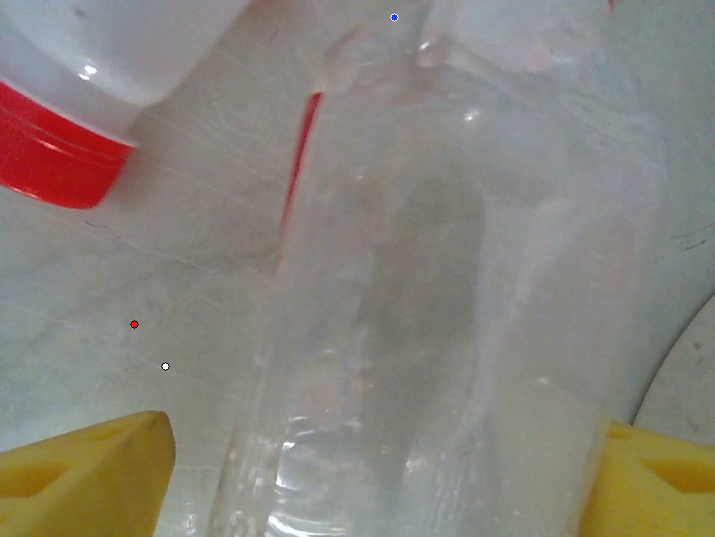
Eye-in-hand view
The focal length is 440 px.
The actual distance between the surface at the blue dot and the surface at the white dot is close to 11.0 centimeters.
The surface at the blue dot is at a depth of 11.6 centimeters.
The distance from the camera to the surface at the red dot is 11.1 centimeters.
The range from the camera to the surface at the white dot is 11.4 centimeters.
